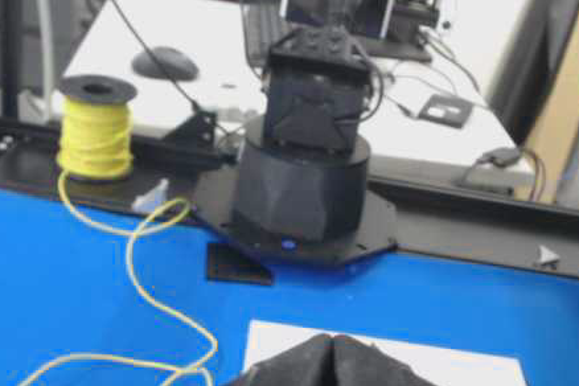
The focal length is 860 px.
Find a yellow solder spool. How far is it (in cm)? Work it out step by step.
Location: (97, 124)
Opposite edges: (94, 180), (98, 74)
Size in the image = √((98 - 94)² + (180 - 74)²) = 106 px
Physical size ≈ 10.0 cm
Distance from the camera = focal length · physical size / size in the image = 860 · 10.0 / 106 = 81.1 cm
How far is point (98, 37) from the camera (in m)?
1.254
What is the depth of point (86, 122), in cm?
77.5
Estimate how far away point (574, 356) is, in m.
0.691
